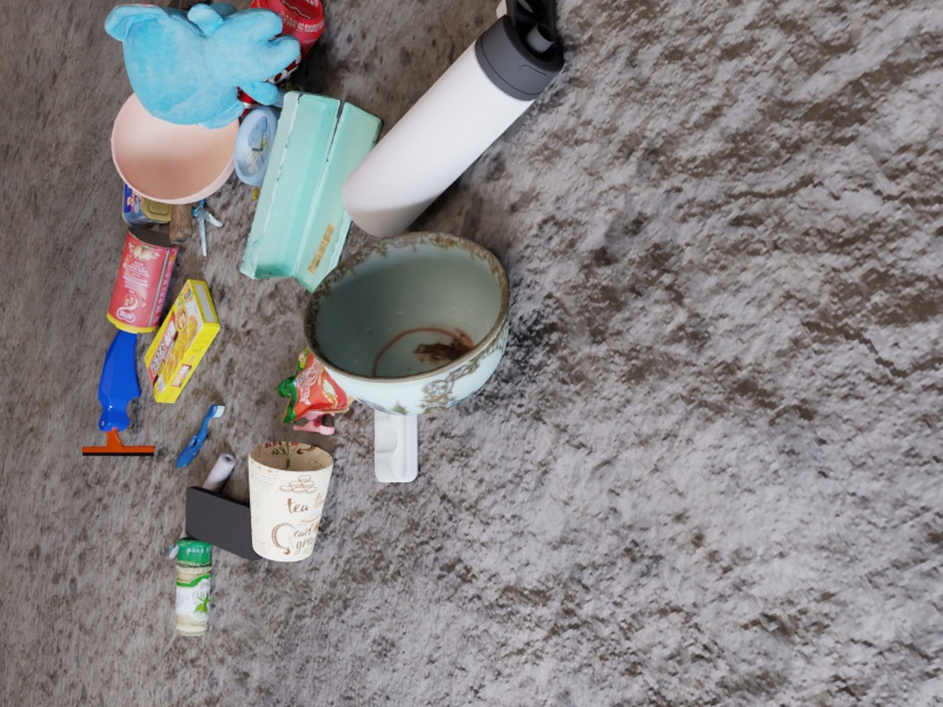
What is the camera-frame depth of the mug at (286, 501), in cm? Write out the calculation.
Opposite edges: (290, 441), (290, 562)
Real size parallel to the image plane ≈ 11.9 cm
Size in the image = 562 − 441 = 121 px
Focal length ≈ 1050 px
Depth = focal length × real size / size in the image = 1050 × 11.9 / 121 = 103.3 cm
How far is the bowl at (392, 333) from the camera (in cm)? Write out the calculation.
Opposite edges: (304, 322), (508, 322)
Real size parallel to the image plane ≈ 15.9 cm
Size in the image = 508 − 304 = 204 px
Depth = focal length × real size / size in the image = 1050 × 15.9 / 204 = 81.8 cm
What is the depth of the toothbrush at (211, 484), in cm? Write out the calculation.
Opposite edges: (230, 453), (171, 558)
Real size parallel to the image plane ≈ 14.1 cm
Size in the image = √((230 − 171)² + (558 − 453)²) = 120 px
Depth = focal length × real size / size in the image = 1050 × 14.1 / 120 = 123.4 cm
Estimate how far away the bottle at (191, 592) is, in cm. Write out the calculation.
Opposite edges: (192, 538), (192, 635)
Real size parallel to the image plane ≈ 11.2 cm
Size in the image = 635 − 538 = 97 px
Depth = focal length × real size / size in the image = 1050 × 11.2 / 97 = 121.2 cm
